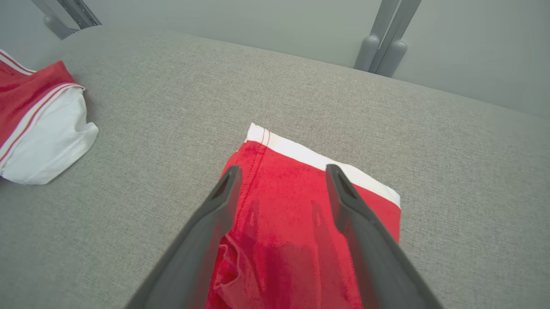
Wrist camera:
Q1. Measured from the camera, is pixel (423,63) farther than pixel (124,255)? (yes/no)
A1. Yes

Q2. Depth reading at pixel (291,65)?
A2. 32.4 centimetres

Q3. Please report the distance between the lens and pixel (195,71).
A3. 31.3 centimetres

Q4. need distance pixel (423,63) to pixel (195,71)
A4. 55.4 centimetres

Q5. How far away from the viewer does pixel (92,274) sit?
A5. 20.6 centimetres

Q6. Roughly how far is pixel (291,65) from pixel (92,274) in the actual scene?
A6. 35.4 centimetres

